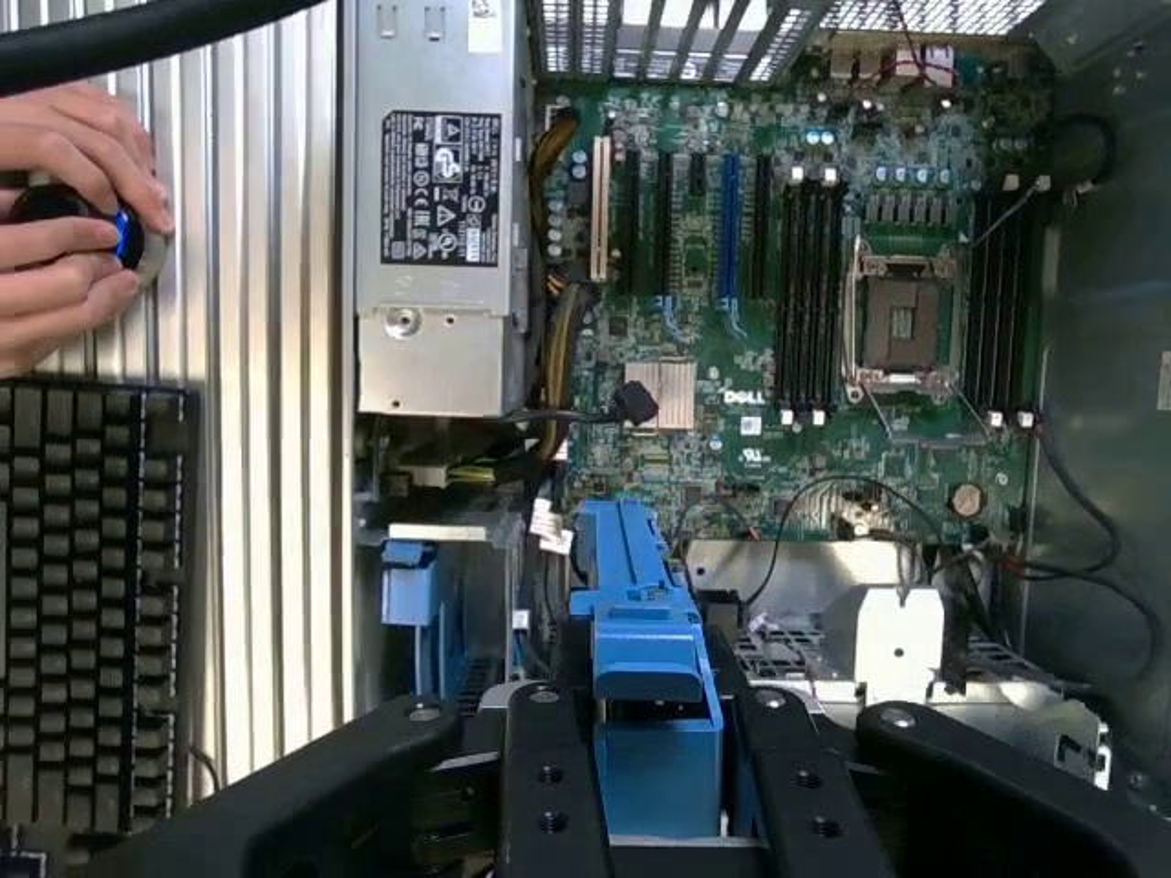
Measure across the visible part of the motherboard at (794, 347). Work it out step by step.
Real size ≈ 29.9 cm
Opposite edges: (792, 536), (798, 68)
Size in pixels = √((798 - 792)² + (536 - 68)²) = 468 px
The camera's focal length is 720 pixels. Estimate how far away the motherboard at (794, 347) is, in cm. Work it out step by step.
Depth = focal length × real size / size in pixels = 720 × 29.9 / 468 = 46.0 cm
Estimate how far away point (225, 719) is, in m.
0.501
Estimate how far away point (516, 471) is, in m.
0.400
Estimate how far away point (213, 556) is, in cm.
49.1
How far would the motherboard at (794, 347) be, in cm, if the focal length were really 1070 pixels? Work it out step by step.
Depth = focal length × real size / size in pixels = 1070 × 29.9 / 468 = 68.4 cm
